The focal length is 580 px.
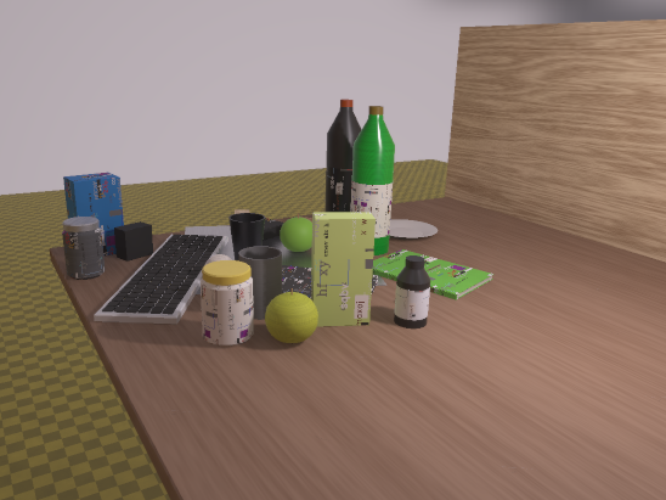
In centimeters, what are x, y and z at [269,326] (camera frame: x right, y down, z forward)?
(-9.3, 11.1, 84.5)

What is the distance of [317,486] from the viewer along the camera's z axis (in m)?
0.58

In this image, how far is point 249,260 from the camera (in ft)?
2.99

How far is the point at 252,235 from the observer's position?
1147 mm

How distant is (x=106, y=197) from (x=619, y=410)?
0.98m

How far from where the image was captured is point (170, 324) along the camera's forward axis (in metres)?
0.91

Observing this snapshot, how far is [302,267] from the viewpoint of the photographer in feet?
3.87

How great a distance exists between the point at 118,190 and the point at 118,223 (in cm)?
6.9

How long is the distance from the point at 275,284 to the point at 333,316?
107 millimetres

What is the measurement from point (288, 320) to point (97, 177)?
1.955 ft

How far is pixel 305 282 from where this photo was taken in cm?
107.2

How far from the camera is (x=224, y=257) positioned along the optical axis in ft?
3.47

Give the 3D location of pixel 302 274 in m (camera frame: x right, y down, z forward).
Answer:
(-0.060, 0.046, 1.113)

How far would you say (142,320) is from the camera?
90.8cm

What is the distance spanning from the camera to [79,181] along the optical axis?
1134mm

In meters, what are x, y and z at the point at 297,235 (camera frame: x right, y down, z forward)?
(-0.076, -0.031, 1.228)

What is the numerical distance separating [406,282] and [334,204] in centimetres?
54.1
